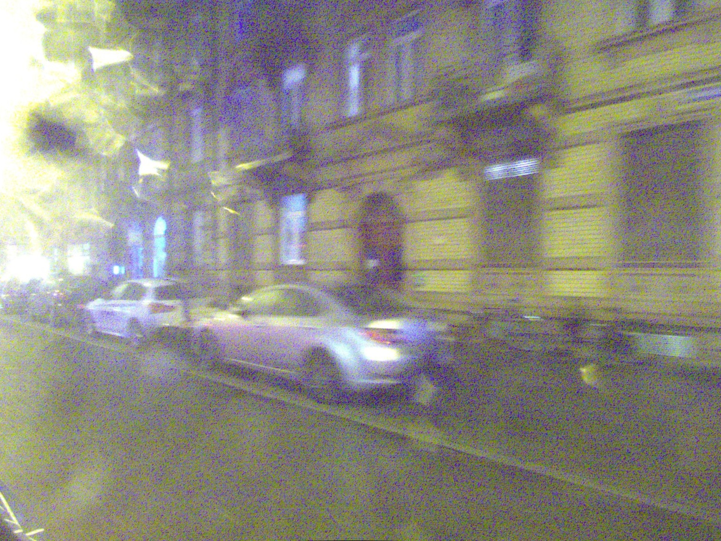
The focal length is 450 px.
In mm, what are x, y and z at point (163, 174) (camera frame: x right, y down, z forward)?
(-7871, -3725, 17841)

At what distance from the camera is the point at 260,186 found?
43.6 feet

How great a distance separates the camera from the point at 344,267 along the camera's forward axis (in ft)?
37.7

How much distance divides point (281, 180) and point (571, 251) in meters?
8.39

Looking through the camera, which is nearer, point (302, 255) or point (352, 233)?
point (352, 233)

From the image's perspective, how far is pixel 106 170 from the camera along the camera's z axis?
22037 millimetres

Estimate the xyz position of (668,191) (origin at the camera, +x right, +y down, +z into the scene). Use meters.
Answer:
(4.92, -1.22, 7.24)

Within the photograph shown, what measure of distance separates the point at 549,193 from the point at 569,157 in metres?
0.67

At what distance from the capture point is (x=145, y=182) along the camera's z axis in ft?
61.9

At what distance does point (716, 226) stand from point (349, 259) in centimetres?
733

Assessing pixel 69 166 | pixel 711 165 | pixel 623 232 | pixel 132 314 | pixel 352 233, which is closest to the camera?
pixel 711 165

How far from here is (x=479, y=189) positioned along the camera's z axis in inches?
362

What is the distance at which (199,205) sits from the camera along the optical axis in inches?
635

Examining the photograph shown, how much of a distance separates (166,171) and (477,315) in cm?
1412

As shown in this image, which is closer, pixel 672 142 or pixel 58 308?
pixel 672 142

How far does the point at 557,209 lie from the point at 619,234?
1.10 meters

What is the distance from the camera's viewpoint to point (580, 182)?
7.92 m

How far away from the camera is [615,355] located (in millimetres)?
7417

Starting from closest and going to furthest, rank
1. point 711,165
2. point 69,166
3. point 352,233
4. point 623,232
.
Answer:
point 711,165 < point 623,232 < point 352,233 < point 69,166

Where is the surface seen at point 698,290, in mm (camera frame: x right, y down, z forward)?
(5138, 295, 6909)

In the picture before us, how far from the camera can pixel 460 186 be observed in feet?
31.0

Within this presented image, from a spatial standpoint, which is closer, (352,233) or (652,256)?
(652,256)

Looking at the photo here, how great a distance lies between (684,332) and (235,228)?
12.6 m
